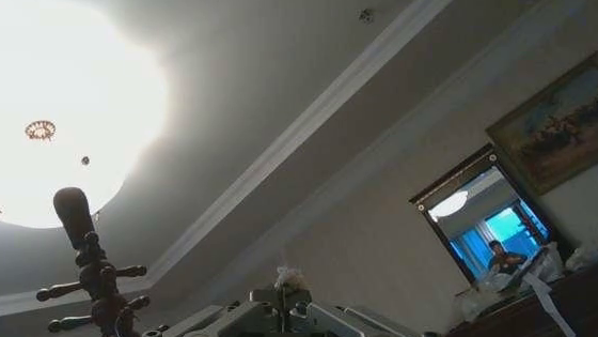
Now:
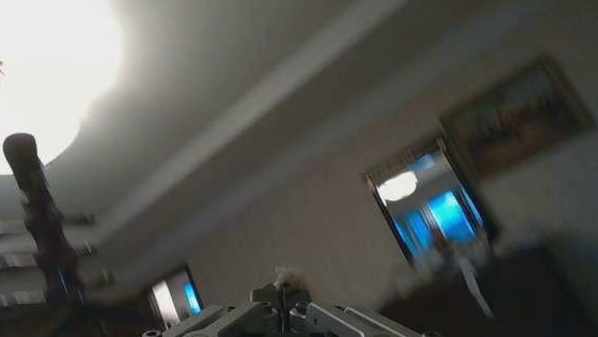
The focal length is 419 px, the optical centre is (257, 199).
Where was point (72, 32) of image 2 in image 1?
[113, 89]
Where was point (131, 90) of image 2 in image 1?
[172, 136]
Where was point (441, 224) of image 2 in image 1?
[502, 240]
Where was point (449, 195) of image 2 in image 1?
[507, 209]
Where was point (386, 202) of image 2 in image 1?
[439, 223]
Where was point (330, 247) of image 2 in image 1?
[384, 274]
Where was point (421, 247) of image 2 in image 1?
[482, 266]
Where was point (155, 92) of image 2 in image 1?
[195, 136]
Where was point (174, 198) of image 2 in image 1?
[221, 237]
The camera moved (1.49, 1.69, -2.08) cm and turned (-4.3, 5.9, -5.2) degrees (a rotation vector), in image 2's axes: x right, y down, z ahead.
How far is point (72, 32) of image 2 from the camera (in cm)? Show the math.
Same point in image 1: (113, 89)
Lens distortion: small
Corrected for the turn = (113, 89) rotated by (4.3, -5.9, 5.2) degrees = (72, 34)
Shift in y = 34 - 32 = 2 px, too small to triangulate
Depth ≈ 193.3 cm
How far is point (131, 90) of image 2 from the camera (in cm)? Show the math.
Same point in image 1: (172, 136)
Lens distortion: small
Corrected for the turn = (172, 136) rotated by (4.3, -5.9, 5.2) degrees = (132, 91)
Shift in x = 132 - 131 = 1 px, too small to triangulate
Depth ≈ 251.1 cm
